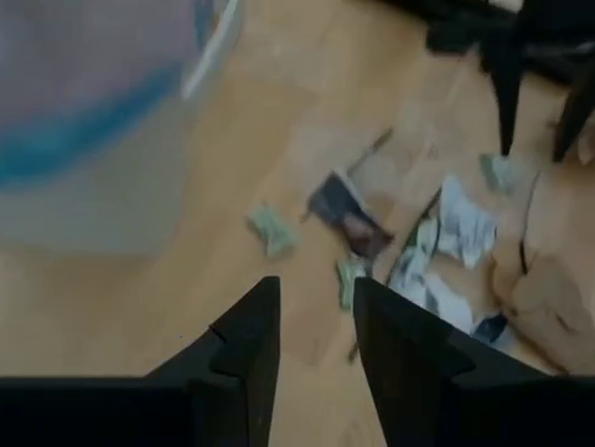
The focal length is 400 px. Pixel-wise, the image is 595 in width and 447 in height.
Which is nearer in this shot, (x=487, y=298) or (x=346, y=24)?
(x=487, y=298)

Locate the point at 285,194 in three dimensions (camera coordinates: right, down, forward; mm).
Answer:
(-12, -29, 404)

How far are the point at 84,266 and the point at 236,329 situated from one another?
32.1 cm

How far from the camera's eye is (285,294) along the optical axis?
0.36 meters

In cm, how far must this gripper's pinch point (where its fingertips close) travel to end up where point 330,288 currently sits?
26.3

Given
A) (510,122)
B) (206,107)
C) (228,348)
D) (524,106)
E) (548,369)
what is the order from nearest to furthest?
1. (228,348)
2. (510,122)
3. (548,369)
4. (206,107)
5. (524,106)

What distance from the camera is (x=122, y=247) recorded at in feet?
1.17

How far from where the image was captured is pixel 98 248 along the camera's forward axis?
35.2 cm

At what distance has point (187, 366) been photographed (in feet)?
0.20

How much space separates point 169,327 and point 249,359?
29.6cm

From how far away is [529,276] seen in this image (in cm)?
39.4

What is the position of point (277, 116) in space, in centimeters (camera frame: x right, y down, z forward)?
(-2.3, -11.8, 44.4)

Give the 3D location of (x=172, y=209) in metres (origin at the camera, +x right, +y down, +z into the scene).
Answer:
(-0.118, -0.013, 0.378)

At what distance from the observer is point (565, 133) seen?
0.31m

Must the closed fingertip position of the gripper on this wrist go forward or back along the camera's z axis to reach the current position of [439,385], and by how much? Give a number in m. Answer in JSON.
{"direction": "back", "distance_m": 0.048}

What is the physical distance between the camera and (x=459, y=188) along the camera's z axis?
16.45 inches

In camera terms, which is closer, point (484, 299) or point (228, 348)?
point (228, 348)

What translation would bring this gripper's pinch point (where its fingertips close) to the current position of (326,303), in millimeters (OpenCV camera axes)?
(20, 52, 253)

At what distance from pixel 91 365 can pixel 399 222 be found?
0.31 meters

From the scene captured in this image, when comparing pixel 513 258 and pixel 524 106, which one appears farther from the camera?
pixel 524 106

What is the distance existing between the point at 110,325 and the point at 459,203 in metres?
0.35

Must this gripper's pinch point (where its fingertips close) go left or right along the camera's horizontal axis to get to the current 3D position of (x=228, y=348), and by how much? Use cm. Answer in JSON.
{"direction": "left", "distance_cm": 1.8}

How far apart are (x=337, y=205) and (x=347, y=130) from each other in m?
0.10

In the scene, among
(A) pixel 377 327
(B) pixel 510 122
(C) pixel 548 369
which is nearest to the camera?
(A) pixel 377 327

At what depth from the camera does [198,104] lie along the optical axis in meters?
0.43

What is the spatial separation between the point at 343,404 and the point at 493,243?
22.4cm

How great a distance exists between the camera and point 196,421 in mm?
36
